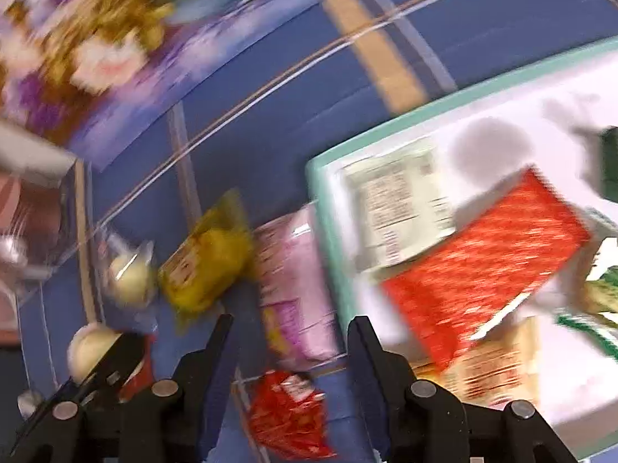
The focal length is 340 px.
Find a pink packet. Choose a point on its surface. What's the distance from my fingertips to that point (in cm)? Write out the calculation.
Where the fingertips would meet: at (291, 327), depth ~ 12.9 cm
Pink packet: at (297, 312), depth ~ 20.1 cm
Forward = object depth - fingertip depth = 20.1 - 12.9 = 7.2 cm
Right of the fingertips ~ 0.4 cm
Down from the fingertips ~ 1.1 cm
Straight-line distance = sqrt(forward**2 + right**2 + down**2) = sqrt(7.2**2 + 0.4**2 + 1.1**2) = 7.3 cm
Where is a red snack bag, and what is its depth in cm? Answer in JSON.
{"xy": [523, 239], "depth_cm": 15.9}
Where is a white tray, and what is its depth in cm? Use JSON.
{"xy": [544, 114], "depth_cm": 16.7}
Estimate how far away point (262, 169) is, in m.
0.277
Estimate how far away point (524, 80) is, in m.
0.161
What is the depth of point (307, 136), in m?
0.260
